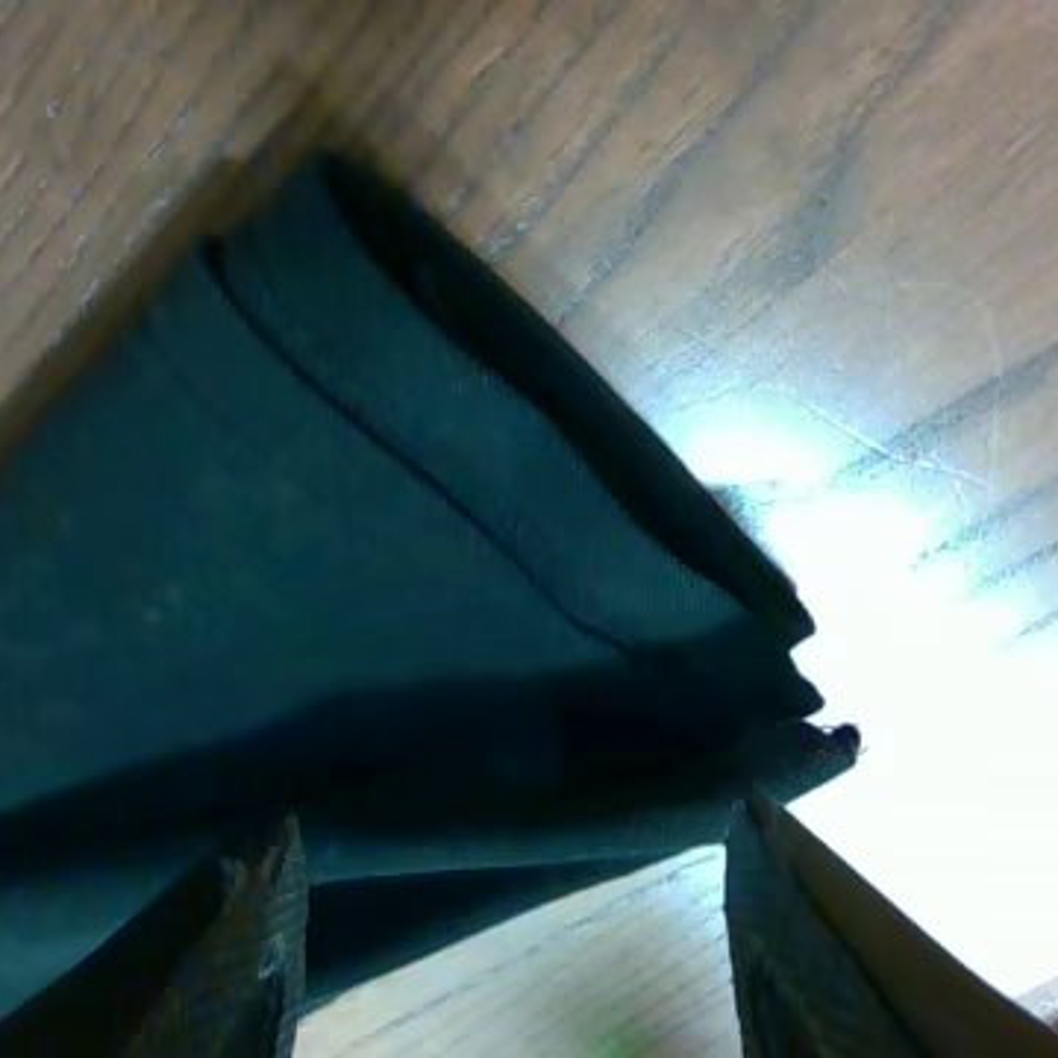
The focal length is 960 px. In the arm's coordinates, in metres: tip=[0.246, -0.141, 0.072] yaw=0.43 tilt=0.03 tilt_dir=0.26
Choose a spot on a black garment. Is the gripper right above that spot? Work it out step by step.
Black garment: pixel (345, 586)
Where the gripper would land: (498, 538)
Offset right in the picture ≈ -0.027 m
Offset up in the picture ≈ -0.009 m
Picture right, in the arm's axes = (cos(yaw), sin(yaw)) = (cos(0.43), sin(0.43)) = (0.909, 0.417)
Picture up, in the arm's axes = (-sin(yaw), cos(yaw)) = (-0.417, 0.909)
Move = offset right · picture right + offset up · picture up = -0.027 · (0.909, 0.417) + (-0.009) · (-0.417, 0.909) = (-0.021, -0.019) m
New position = tip + move = (0.246, -0.141) + (-0.021, -0.019) = (0.225, -0.160) m
Distance to move = √((-0.021)² + (-0.019)²) = 0.028 m
Lined up (within 0.02 m)? 0.028 ≥ 0.02, so no
